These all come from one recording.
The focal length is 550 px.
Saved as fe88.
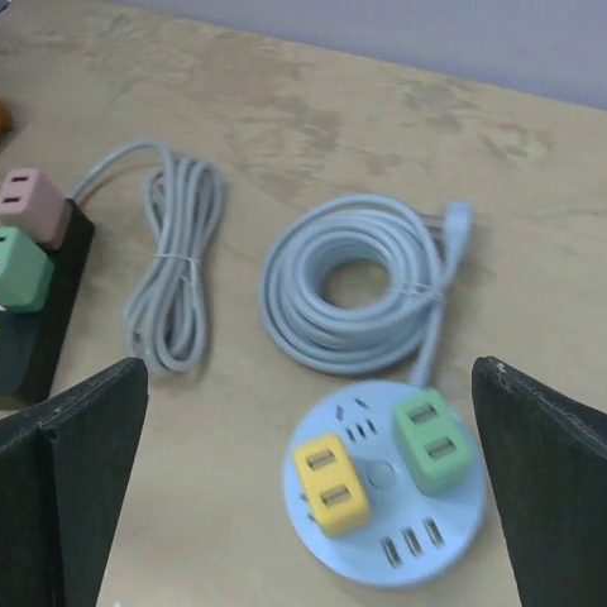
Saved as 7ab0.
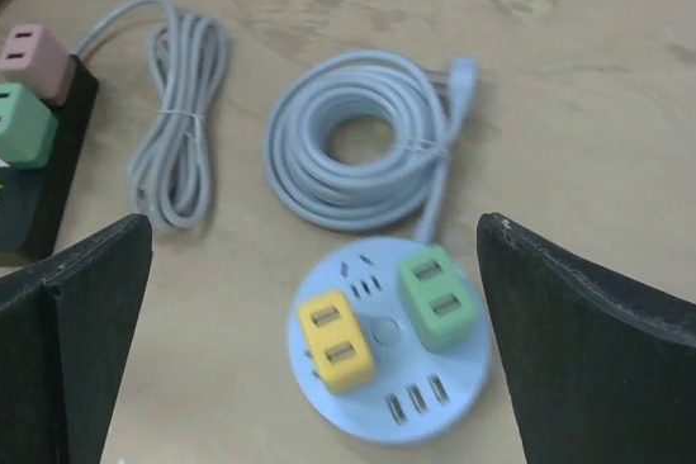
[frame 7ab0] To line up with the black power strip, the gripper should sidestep left.
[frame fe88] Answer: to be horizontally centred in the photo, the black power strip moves right.
